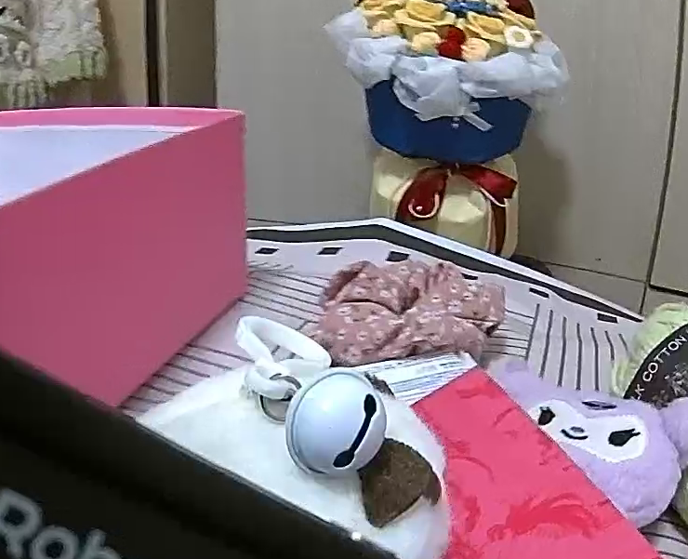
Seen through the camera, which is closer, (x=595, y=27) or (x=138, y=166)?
(x=138, y=166)

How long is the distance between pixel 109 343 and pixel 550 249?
34.29 inches

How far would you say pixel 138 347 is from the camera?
31.1 cm

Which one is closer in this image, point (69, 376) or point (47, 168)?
point (69, 376)

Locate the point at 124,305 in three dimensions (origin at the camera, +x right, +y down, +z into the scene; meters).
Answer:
(-0.096, 0.010, 0.294)

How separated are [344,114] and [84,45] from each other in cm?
48.5

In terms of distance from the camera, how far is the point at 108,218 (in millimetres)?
273

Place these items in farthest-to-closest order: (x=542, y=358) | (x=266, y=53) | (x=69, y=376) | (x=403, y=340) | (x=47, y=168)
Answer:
(x=266, y=53) → (x=47, y=168) → (x=542, y=358) → (x=403, y=340) → (x=69, y=376)

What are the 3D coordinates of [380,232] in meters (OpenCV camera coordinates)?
(0.031, -0.039, 0.579)

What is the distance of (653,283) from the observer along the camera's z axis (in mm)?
1009

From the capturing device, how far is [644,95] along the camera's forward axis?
0.927 metres

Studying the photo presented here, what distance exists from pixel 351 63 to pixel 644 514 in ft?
2.142

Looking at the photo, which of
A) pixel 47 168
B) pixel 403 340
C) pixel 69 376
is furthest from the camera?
pixel 47 168

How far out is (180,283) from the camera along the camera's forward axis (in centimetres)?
34.3

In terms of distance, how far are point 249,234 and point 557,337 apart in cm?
28.8

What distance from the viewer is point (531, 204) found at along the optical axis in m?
1.031

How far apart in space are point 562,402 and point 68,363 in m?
0.196

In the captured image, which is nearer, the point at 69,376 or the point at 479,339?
the point at 69,376

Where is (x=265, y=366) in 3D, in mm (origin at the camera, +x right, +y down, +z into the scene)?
(-16, 17, 137)

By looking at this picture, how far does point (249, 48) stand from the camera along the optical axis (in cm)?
107.6

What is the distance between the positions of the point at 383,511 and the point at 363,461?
0.011 meters

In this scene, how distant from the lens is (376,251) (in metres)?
0.535

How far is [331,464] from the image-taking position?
11.8 cm
